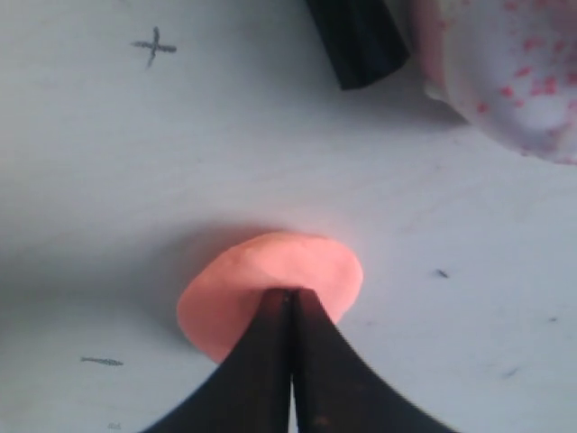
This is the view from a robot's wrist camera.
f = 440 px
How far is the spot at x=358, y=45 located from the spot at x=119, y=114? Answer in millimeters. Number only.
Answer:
63
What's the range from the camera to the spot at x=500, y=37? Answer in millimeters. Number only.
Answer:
73
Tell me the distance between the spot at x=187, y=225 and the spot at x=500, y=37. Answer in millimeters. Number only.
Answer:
93
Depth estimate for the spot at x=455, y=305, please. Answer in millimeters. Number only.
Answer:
145
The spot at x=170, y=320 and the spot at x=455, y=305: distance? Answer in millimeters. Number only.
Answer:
93
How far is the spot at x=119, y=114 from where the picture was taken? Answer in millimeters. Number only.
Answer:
116
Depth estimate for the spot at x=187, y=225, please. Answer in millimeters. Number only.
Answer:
131
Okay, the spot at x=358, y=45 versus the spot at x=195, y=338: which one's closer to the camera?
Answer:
spot at x=358, y=45
